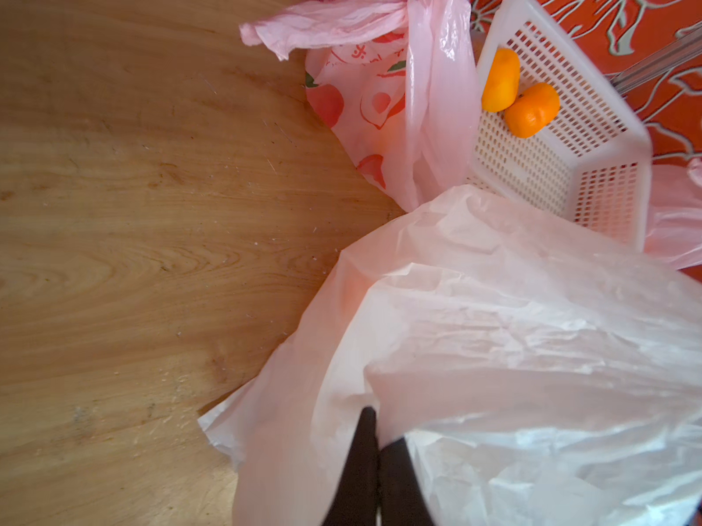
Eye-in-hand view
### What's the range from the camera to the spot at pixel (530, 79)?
42.3 cm

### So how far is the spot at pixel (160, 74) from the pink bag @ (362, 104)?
19.8 cm

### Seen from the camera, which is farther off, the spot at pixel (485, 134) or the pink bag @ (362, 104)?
The spot at pixel (485, 134)

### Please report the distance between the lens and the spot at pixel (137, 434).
27.6 cm

